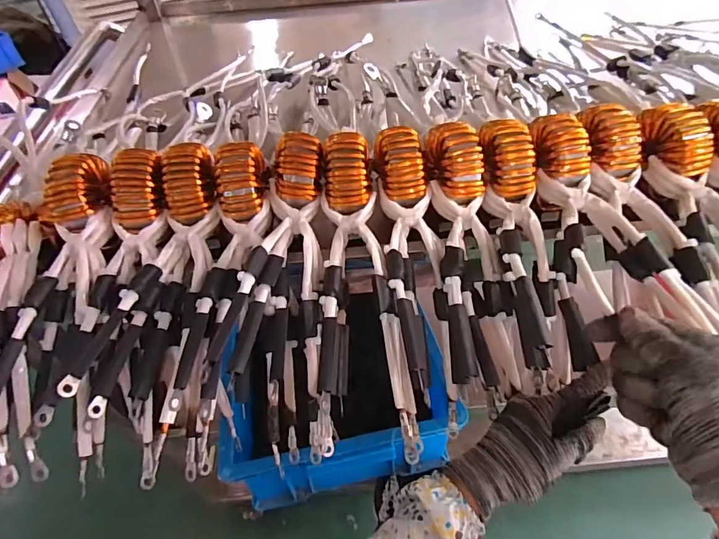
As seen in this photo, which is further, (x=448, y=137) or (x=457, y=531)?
(x=448, y=137)

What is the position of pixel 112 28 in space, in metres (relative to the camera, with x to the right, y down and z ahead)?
(-0.503, -0.490, 0.879)

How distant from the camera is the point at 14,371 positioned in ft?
1.104

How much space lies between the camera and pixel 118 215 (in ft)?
1.294

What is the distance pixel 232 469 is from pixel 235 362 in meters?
0.267

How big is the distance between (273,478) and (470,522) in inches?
13.32

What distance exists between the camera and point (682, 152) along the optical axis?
0.398 metres

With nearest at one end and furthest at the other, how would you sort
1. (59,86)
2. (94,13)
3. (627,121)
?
1. (627,121)
2. (59,86)
3. (94,13)

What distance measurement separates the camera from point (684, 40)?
0.692 meters

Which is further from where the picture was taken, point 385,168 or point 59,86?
point 59,86

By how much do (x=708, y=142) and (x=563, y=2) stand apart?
109.9cm

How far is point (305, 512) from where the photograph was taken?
1.080 meters

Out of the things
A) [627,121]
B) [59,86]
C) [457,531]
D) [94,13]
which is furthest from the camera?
[94,13]

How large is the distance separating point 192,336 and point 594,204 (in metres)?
0.364

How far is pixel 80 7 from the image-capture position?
211.4cm

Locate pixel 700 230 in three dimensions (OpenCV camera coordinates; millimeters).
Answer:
(301, -35, 381)

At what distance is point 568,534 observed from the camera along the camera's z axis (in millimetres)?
1026

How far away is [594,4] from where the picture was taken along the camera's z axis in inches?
47.87

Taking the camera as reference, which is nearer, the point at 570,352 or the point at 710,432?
the point at 710,432

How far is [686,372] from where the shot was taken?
26.2cm

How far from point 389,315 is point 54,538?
123.6cm

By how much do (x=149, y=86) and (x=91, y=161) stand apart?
2.004 feet

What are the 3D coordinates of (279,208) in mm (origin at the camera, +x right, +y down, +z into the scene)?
(-75, -58, 406)
